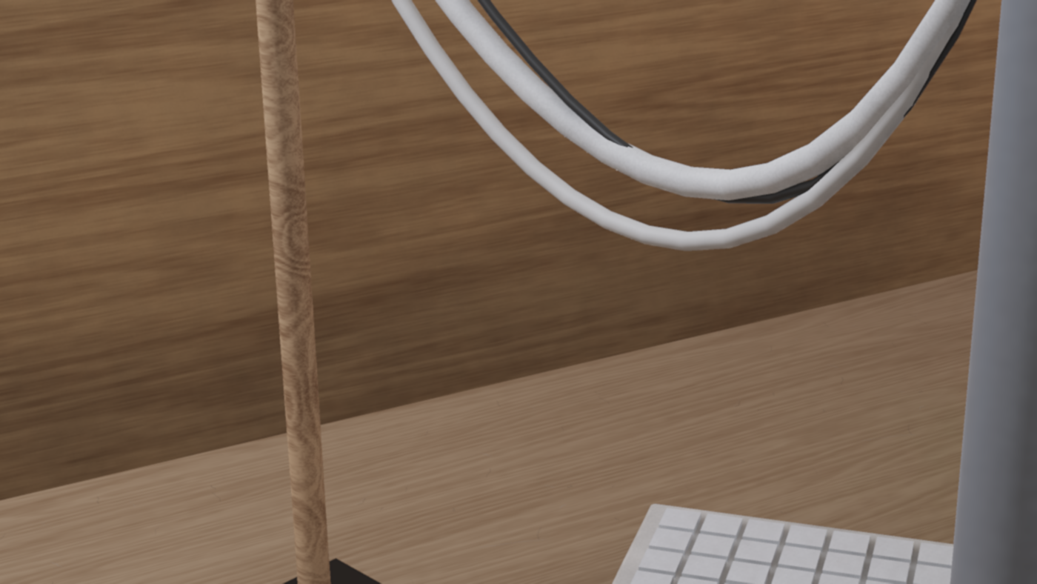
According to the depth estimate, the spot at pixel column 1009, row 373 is 42.4 centimeters from the camera.
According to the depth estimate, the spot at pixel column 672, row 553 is 75.7 centimeters from the camera.
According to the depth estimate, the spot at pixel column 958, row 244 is 124.7 centimeters from the camera.
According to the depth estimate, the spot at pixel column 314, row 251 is 100.5 centimeters from the camera.
